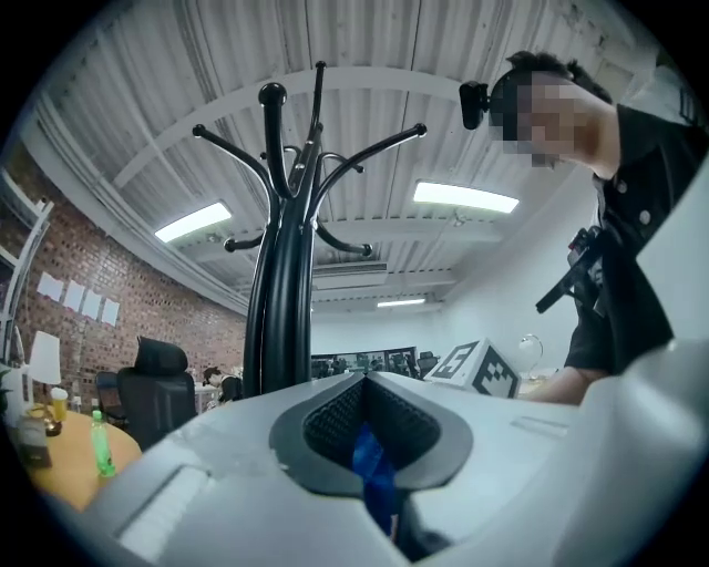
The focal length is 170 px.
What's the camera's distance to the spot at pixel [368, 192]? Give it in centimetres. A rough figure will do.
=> 186cm
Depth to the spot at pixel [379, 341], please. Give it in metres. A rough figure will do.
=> 4.87m
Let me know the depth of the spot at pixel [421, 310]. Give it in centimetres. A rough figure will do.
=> 493cm
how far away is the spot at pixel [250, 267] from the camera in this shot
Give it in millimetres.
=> 2966mm
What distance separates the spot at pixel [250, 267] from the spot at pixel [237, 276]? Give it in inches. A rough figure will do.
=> 22in
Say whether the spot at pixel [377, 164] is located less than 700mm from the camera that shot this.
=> No
